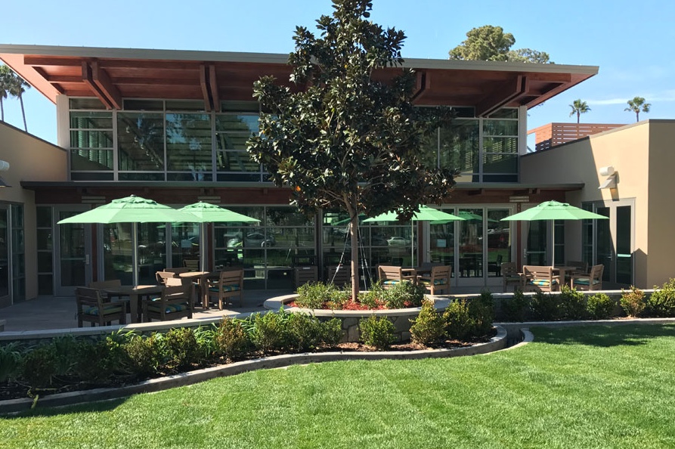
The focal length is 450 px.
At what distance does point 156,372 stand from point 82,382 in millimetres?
798

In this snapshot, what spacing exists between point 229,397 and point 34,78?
12.8 meters

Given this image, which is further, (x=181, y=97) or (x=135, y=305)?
(x=181, y=97)

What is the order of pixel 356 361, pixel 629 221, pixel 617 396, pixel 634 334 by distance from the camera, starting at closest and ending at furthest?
pixel 617 396, pixel 356 361, pixel 634 334, pixel 629 221

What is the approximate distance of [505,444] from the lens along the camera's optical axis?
11.7ft

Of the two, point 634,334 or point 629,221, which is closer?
point 634,334

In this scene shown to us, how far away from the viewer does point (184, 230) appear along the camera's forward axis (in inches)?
518

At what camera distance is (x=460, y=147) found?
15125mm

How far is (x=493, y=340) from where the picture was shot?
22.4ft

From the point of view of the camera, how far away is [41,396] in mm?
4730

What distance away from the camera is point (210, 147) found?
13.9 meters

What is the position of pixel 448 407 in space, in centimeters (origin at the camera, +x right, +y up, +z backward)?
(107, -176, -430)

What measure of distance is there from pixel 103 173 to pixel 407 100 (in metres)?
10.3

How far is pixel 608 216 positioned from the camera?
12.0 m

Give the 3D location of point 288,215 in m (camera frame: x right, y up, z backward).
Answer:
(-1.49, 0.29, -13.53)

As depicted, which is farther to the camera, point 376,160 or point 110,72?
point 110,72

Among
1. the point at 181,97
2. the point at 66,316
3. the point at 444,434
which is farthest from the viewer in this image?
the point at 181,97

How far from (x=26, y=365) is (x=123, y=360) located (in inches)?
36.8

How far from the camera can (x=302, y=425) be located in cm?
393

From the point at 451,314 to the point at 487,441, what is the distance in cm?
324

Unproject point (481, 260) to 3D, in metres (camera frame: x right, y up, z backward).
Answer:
(4.57, -1.14, -14.09)

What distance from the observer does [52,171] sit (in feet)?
41.8

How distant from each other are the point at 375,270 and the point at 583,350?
26.2ft
